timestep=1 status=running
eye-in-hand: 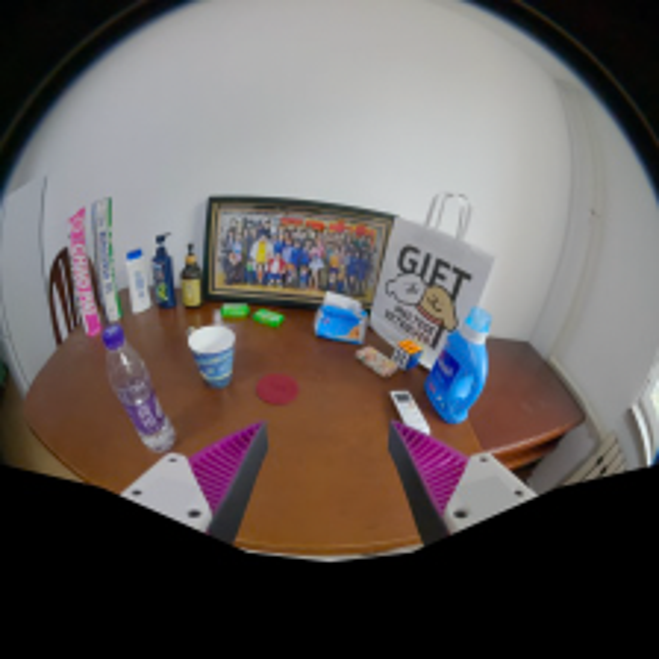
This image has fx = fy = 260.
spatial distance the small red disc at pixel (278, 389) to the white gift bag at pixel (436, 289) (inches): 17
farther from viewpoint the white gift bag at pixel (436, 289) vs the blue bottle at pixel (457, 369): white gift bag
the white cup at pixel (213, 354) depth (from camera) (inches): 17
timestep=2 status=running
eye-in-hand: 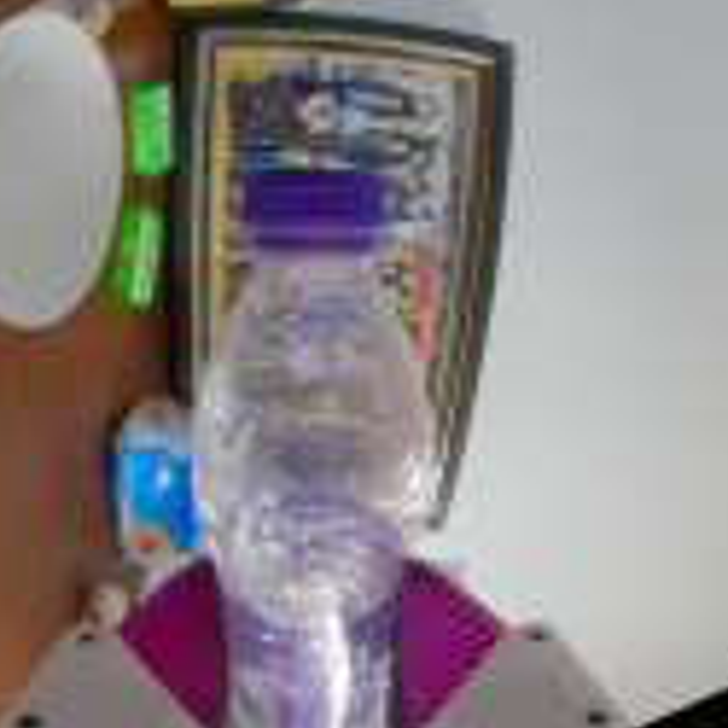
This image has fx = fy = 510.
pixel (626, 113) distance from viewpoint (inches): 20
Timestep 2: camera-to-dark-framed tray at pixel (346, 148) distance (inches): 19
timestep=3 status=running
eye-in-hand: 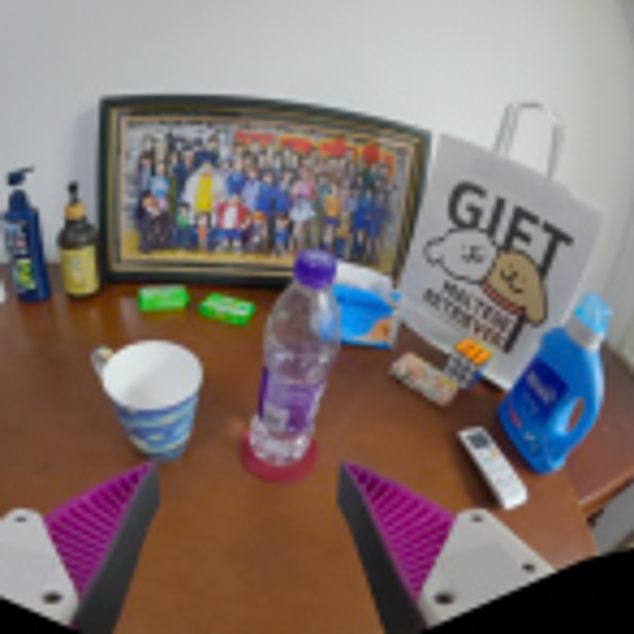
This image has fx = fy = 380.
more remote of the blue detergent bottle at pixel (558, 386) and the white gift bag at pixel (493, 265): white gift bag
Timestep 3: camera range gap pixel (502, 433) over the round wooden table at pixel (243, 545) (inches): 8
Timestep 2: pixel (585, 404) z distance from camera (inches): 26
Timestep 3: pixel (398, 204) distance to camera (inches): 28
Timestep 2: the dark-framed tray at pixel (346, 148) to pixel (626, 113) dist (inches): 14
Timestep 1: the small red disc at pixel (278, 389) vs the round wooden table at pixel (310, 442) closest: round wooden table
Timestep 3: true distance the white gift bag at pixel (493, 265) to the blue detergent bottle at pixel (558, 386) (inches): 9
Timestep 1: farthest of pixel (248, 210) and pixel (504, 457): pixel (248, 210)
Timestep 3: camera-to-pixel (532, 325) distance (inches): 20
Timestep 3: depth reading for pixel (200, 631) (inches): 8
